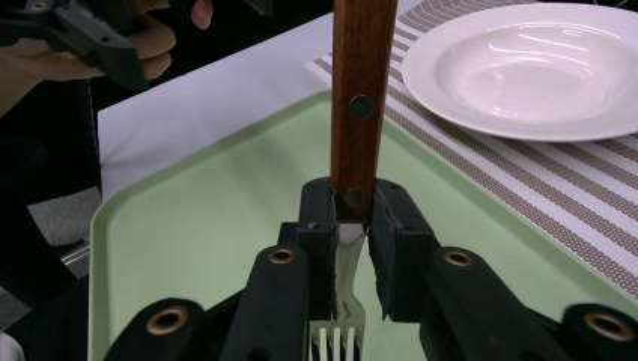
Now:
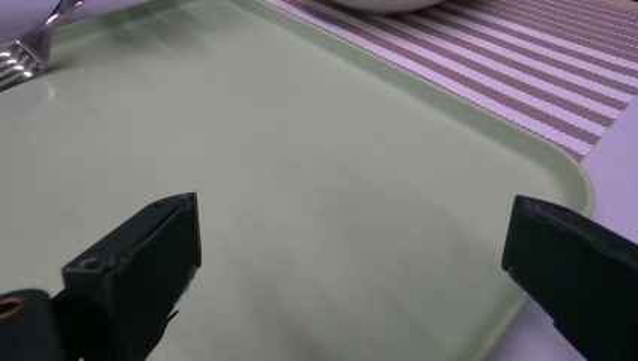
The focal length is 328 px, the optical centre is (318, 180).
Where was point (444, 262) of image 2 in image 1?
out of view
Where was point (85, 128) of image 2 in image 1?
[222, 273]
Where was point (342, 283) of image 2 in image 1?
out of view
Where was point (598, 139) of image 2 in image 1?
out of view
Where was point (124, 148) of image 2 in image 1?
hidden
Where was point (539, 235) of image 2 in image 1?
on the gripper
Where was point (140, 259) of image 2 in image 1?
on the gripper
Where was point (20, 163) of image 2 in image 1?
hidden
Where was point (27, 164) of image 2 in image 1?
hidden
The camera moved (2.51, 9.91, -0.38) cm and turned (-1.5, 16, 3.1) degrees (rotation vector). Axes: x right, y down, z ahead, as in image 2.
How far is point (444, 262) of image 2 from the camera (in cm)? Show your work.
Same point in image 1: out of view, so can't triangulate
Depth ≈ 14.0 cm
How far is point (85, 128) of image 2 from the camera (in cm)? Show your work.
Same point in image 1: (222, 273)
Lens distortion: small
With the camera's turn undone = (222, 273) rotated by (1.5, -16, -3.1) degrees = (118, 284)
Parallax in y = 284 − 128 = 156 px
Pixels from centre = 284 − 180 = 104 px
Depth = (focal length × move down − pixels from centre × move ahead) ÷ parallax = (328 × 9.91 − 104 × (-0.38)) ÷ 156 = (3250.48 − (-39.52)) ÷ 156 = 3290 ÷ 156 = 21.1 cm
